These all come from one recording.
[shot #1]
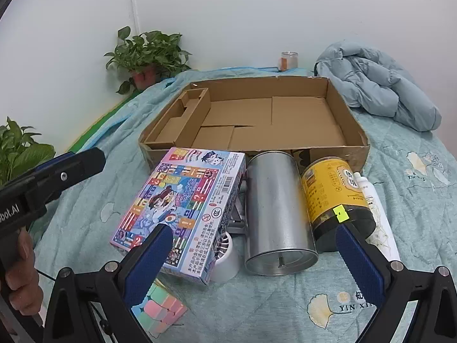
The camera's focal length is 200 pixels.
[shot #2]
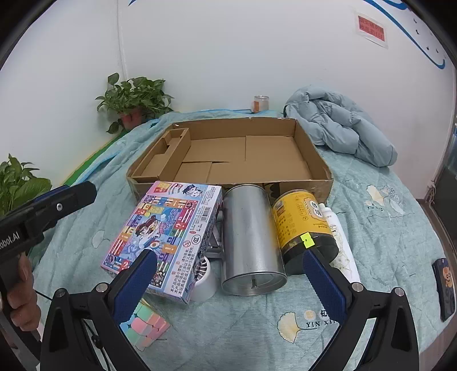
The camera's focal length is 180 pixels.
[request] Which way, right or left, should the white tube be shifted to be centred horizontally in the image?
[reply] left
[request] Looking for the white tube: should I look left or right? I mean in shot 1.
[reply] right
